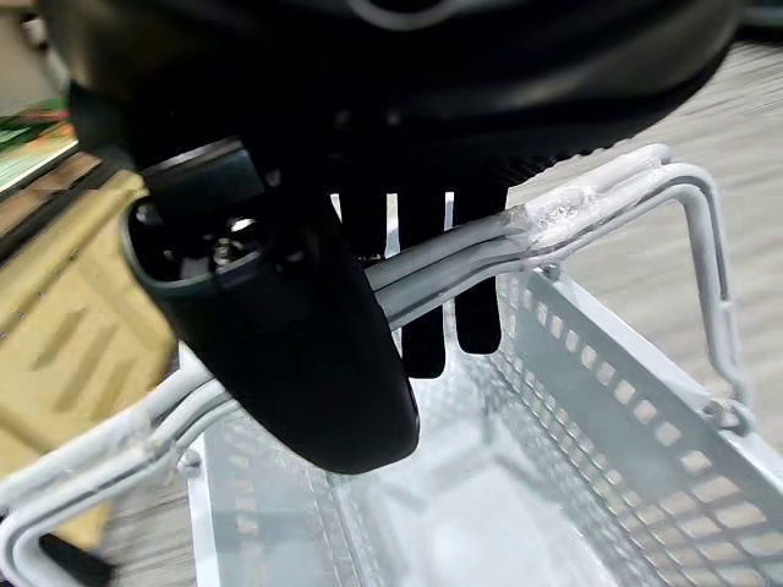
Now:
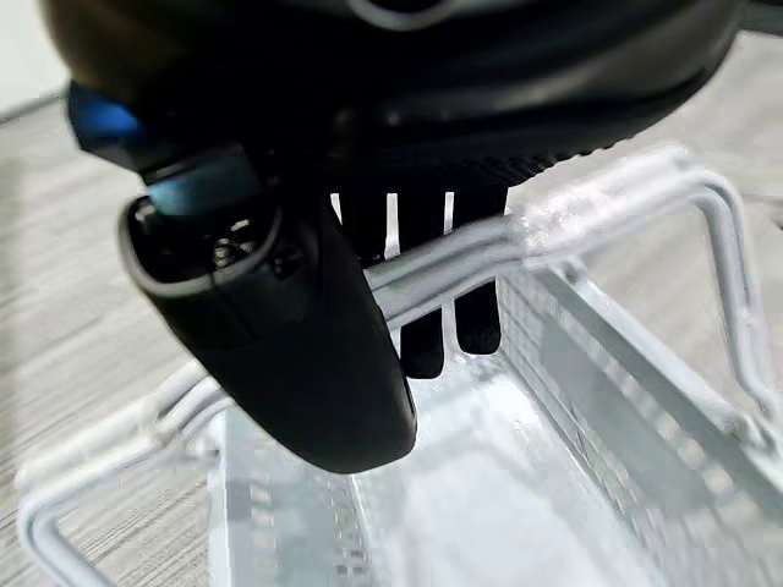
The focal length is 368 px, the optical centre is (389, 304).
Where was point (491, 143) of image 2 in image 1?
on the gripper
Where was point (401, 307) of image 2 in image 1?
moved
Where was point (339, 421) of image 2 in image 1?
on the gripper
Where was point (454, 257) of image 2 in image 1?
moved
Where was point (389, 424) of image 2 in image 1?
on the gripper
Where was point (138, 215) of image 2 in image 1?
on the gripper
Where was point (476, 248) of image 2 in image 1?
moved
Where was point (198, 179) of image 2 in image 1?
on the gripper
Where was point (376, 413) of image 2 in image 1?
on the gripper
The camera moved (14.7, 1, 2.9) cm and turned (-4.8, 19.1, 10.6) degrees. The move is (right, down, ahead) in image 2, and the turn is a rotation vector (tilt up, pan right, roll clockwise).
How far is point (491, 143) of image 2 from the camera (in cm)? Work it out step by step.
Match in image 1: it moves with the camera, so can't triangulate
Depth by eye ≈ 6.0 cm
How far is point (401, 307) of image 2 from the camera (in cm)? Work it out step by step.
Match in image 1: it moved, so can't triangulate
Depth by eye ≈ 9.8 cm
